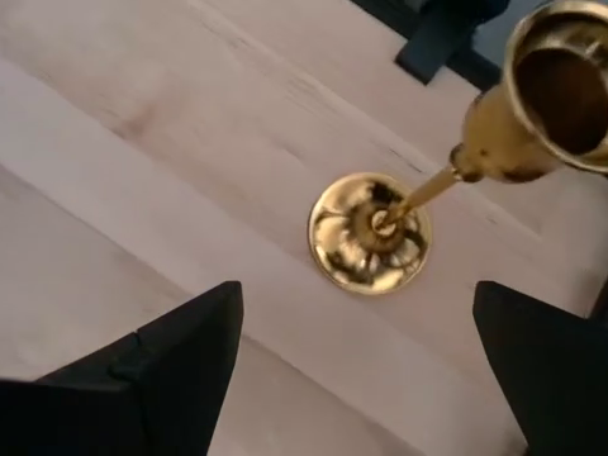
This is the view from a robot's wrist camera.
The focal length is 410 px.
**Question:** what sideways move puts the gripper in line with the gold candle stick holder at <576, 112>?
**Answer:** Looks like 1.7 inches to the right.

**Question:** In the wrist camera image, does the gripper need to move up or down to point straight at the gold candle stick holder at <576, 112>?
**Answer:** Up.

